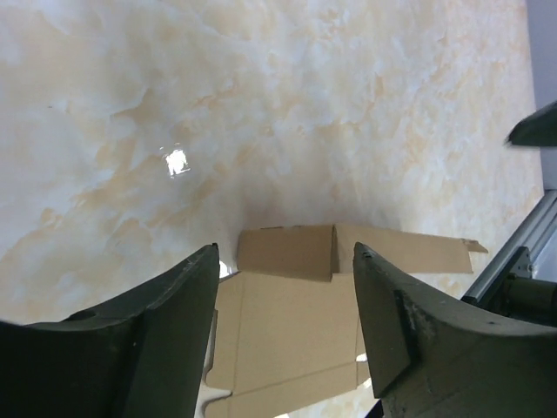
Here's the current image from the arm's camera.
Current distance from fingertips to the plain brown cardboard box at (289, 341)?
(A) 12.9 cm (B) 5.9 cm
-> (A) 12.9 cm
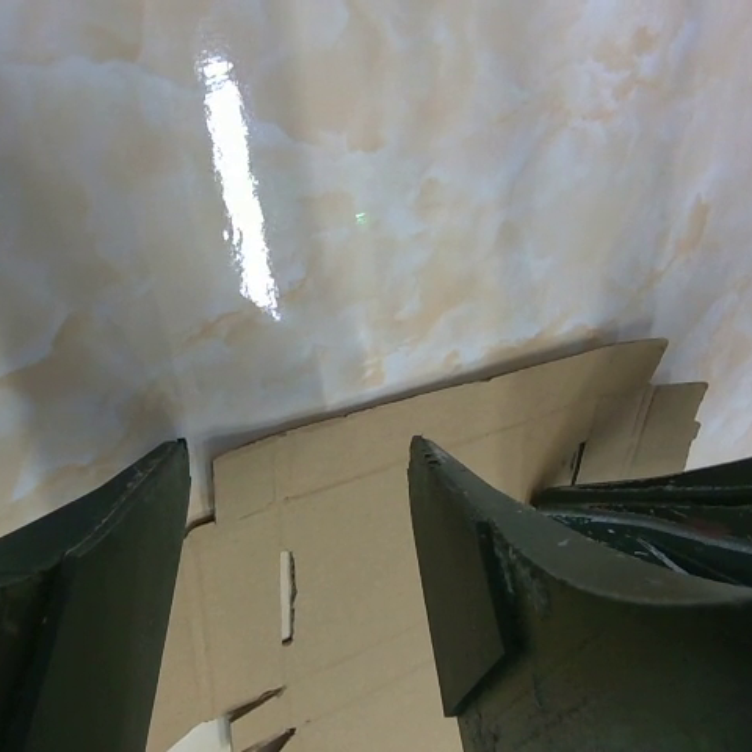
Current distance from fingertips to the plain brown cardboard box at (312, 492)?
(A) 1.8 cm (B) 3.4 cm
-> (B) 3.4 cm
